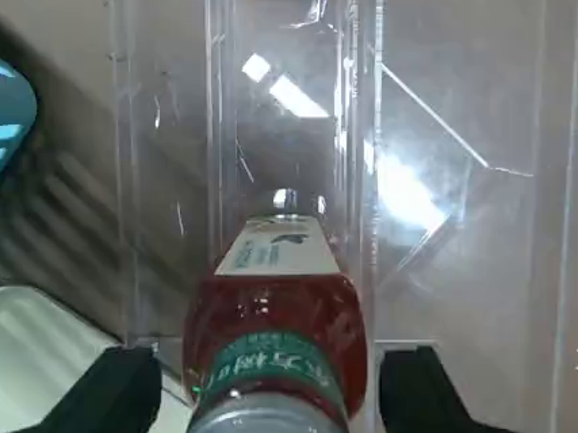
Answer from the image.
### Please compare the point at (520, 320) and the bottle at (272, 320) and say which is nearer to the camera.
The bottle at (272, 320)

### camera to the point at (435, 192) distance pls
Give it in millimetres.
370mm

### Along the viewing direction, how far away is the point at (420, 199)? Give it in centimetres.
37.1cm

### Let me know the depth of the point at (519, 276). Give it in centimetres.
37.9cm

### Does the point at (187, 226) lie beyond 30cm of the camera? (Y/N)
Y

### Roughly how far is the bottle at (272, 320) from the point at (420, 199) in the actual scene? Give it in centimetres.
24.0cm

